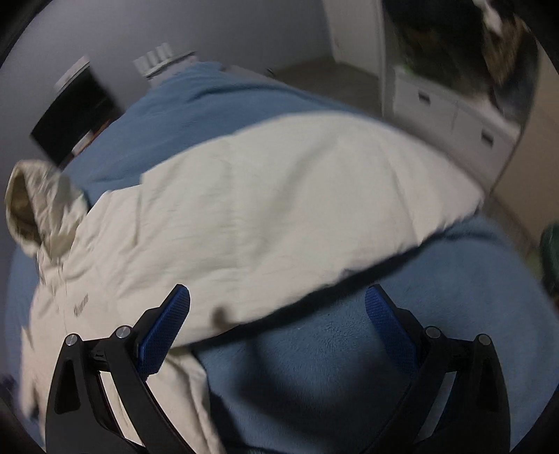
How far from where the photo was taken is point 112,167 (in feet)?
1.182

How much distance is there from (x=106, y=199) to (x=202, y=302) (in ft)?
0.923

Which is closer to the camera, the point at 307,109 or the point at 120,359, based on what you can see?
the point at 120,359

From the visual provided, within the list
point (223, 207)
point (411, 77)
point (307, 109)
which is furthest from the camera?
point (411, 77)

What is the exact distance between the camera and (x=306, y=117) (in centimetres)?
20.7

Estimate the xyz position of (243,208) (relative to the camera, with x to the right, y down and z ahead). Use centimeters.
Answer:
(-2.7, -1.4, 16.4)

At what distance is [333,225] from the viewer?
144mm

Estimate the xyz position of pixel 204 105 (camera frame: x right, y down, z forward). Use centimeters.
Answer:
(-12.6, -20.6, 31.0)

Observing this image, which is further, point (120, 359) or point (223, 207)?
point (223, 207)

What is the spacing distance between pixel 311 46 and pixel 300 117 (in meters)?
2.122

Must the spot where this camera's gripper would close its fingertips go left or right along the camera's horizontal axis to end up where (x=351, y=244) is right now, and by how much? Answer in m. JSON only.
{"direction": "right", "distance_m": 0.046}

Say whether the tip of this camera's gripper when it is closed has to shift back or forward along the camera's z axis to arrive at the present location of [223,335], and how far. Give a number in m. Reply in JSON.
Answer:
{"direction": "forward", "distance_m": 0.025}

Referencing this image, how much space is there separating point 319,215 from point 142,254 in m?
0.163

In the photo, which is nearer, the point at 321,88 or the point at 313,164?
the point at 313,164

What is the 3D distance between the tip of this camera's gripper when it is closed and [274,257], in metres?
0.021

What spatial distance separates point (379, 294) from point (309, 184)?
98 millimetres

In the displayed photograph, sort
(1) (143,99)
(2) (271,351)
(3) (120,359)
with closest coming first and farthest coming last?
1. (3) (120,359)
2. (2) (271,351)
3. (1) (143,99)

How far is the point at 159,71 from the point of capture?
1.039 m

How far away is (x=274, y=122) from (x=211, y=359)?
232 mm

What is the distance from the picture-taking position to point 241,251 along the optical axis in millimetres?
150

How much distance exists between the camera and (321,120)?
201 mm

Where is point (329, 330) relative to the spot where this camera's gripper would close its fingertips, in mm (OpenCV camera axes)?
(36, 39, 12)

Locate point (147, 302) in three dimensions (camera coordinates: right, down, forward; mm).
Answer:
(-111, 63, 150)

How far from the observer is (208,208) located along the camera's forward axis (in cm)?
17.2

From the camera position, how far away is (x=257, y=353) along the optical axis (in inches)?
5.58

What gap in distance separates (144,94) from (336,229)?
5.849 ft

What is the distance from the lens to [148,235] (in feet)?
0.596
